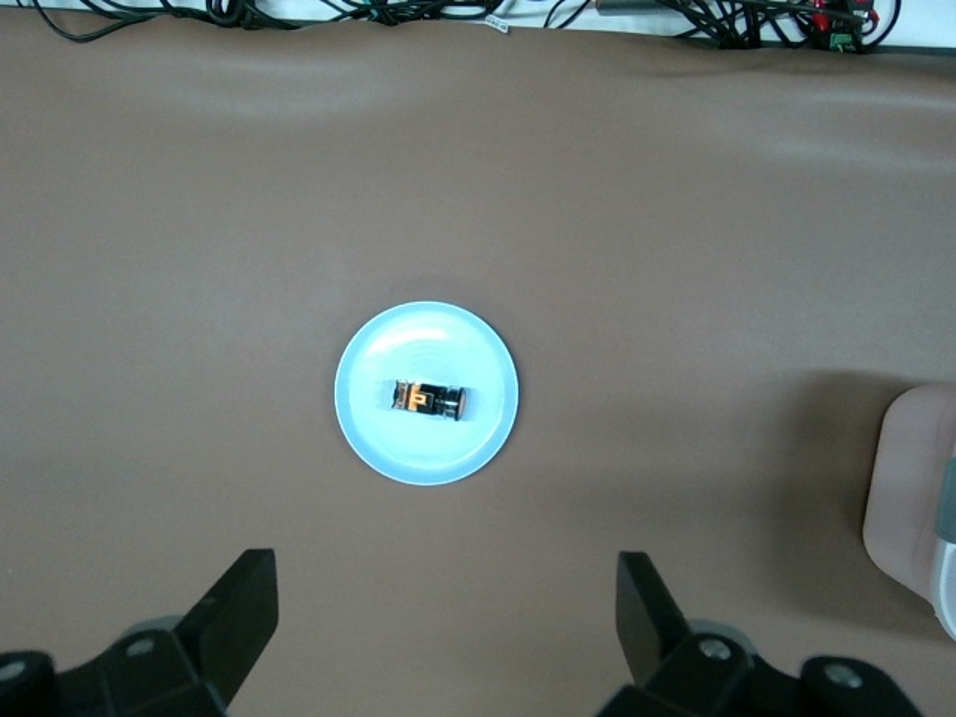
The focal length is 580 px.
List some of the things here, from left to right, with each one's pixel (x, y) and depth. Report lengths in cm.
small black orange battery: [426, 399], 56.8 cm
blue plate: [444, 344], 59.8 cm
white plastic container: [910, 522], 50.1 cm

